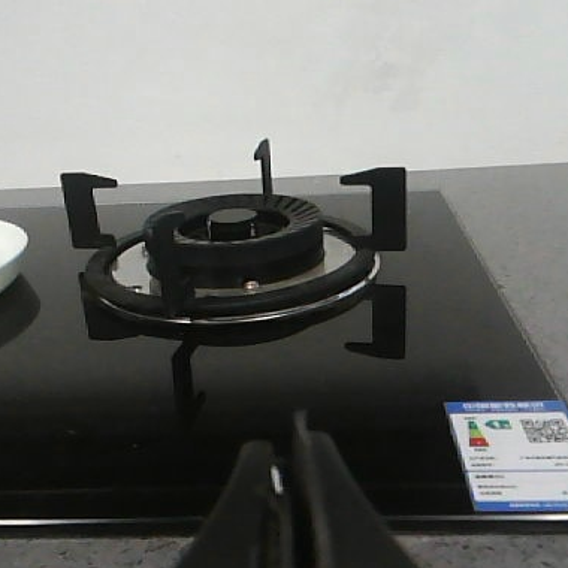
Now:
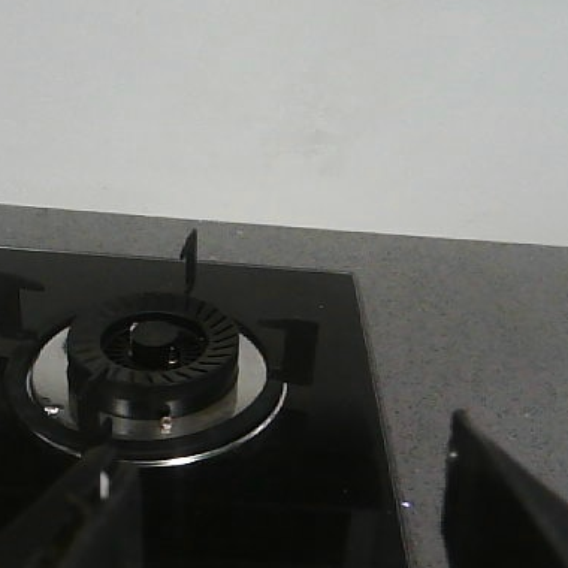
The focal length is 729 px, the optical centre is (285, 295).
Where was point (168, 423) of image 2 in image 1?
[253, 286]
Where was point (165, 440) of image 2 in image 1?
[252, 295]
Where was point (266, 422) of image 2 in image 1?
[361, 284]
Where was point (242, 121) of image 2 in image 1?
[308, 64]
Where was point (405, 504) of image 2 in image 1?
[530, 335]
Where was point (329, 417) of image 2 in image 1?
[430, 279]
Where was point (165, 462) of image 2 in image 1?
[255, 316]
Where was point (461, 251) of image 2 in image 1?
[555, 170]
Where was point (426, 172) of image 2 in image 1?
[506, 92]
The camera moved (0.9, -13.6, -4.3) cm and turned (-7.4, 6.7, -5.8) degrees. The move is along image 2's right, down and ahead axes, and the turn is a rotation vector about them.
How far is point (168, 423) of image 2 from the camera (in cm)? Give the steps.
Same point in image 1: (253, 286)
Lens distortion: small
With the camera's turn undone = (253, 286) rotated by (7.4, -6.7, 5.8) degrees = (172, 183)
Parallax in y = 183 - 423 = -240 px
Pixels from centre = 183 - 295 = -112 px
Depth = (focal length * move down - pixels from centre * move ahead) / parallax = (729 * (-13.6) - (-112) * (-4.3)) / (-240) = (-9914.4 - 481.6) / (-240) = -10396 / (-240) = 43.3 cm
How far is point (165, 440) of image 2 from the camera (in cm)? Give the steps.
Same point in image 1: (252, 295)
Lens distortion: small
With the camera's turn undone = (252, 295) rotated by (7.4, -6.7, 5.8) degrees = (170, 192)
Parallax in y = 192 - 440 = -248 px
Pixels from centre = 192 - 295 = -103 px
Depth = (focal length * move down - pixels from centre * move ahead) / parallax = (729 * (-13.6) - (-103) * (-4.3)) / (-248) = (-9914.4 - 442.9) / (-248) = -10357.3 / (-248) = 41.8 cm
